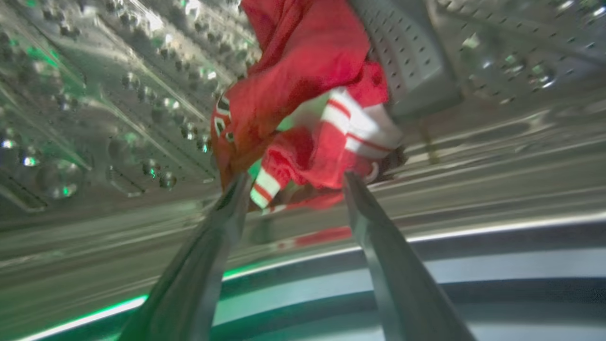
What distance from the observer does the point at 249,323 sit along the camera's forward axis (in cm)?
10.5
